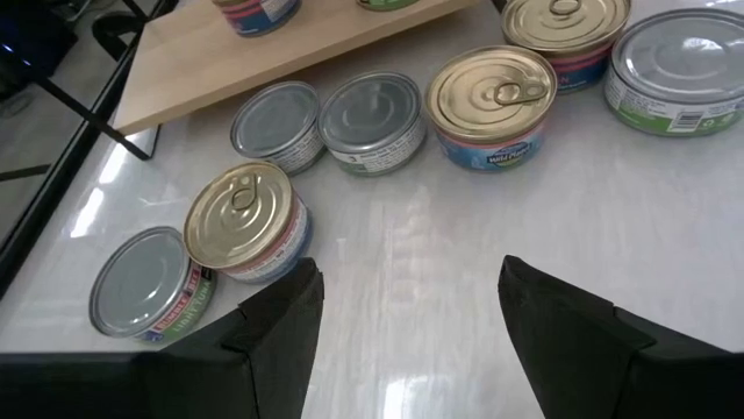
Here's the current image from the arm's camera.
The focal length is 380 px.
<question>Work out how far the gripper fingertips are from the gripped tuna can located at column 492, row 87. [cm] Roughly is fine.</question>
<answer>around 19 centimetres</answer>
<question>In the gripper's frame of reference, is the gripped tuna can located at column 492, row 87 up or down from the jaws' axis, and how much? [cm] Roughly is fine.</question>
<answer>up by 5 centimetres</answer>
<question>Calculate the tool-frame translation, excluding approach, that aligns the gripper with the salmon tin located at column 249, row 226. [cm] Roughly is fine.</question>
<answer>left by 10 centimetres, down by 4 centimetres</answer>
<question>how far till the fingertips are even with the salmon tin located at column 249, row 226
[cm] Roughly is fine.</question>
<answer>around 15 centimetres</answer>
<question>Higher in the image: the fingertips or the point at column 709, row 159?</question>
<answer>the point at column 709, row 159</answer>
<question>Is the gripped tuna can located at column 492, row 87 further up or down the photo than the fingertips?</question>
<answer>up</answer>
